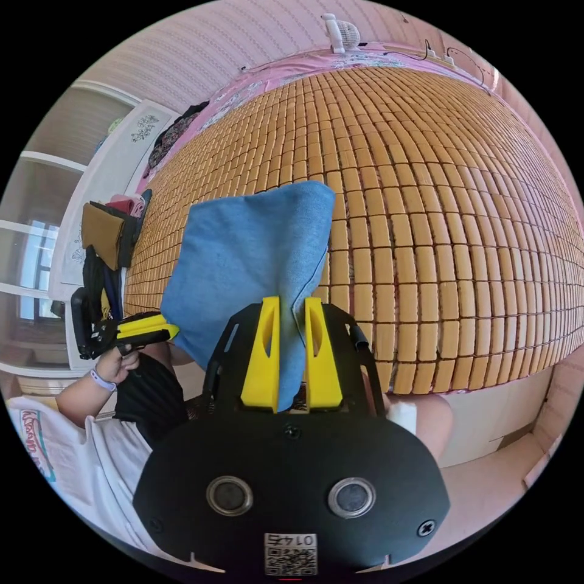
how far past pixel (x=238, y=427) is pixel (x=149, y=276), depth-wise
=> 40.8 centimeters
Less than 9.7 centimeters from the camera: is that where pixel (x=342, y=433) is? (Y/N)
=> Y
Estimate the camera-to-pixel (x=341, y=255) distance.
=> 19.7 centimeters
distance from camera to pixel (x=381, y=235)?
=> 17.8 centimeters
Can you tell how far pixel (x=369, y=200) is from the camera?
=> 18.6 centimeters
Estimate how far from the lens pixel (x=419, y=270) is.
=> 15.7 centimeters
